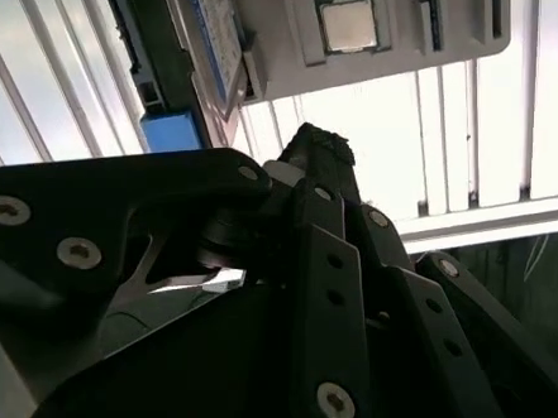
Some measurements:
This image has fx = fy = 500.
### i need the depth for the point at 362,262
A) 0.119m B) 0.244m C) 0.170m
A)

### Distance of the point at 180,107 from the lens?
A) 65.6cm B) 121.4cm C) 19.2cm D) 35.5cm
C)

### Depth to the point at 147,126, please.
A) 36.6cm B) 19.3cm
B)

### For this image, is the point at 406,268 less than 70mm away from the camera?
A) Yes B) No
B)

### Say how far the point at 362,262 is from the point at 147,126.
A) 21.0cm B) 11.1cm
B)

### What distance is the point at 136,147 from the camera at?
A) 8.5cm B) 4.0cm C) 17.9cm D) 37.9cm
D)

